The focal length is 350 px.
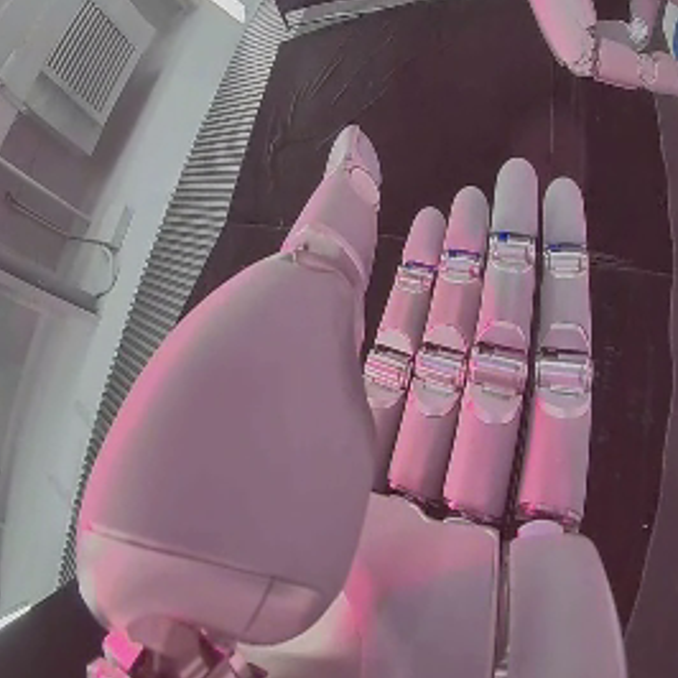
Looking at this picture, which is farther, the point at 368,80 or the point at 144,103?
the point at 144,103

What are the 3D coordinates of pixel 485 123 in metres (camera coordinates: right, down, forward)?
(0.394, -0.442, 0.795)

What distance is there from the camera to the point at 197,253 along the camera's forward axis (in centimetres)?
133.1

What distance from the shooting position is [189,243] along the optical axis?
1370mm

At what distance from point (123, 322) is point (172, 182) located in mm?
614

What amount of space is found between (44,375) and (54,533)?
83.6 centimetres

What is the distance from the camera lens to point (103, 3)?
1356 millimetres

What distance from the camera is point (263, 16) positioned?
58.20 inches

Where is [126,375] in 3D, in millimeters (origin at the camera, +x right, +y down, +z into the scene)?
(-968, 156, 1407)

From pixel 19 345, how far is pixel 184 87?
1.818 metres

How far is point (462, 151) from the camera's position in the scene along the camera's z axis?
81.6 centimetres

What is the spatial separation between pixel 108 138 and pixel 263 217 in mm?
1633

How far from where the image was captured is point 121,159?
183.0cm

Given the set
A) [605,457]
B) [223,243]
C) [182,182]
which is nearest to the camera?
[605,457]

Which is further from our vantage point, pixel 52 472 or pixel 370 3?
pixel 52 472

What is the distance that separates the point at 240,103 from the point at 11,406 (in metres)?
2.328

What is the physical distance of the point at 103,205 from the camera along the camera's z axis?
5.953 ft

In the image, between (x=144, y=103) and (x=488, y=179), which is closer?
(x=488, y=179)

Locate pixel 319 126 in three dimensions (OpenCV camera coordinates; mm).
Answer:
(-60, -570, 1067)

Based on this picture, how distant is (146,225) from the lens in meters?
1.559

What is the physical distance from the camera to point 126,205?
1.684 meters

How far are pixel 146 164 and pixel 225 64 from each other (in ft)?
2.108

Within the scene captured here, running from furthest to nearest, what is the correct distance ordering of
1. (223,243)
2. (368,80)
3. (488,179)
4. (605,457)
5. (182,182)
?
(182,182)
(223,243)
(368,80)
(488,179)
(605,457)
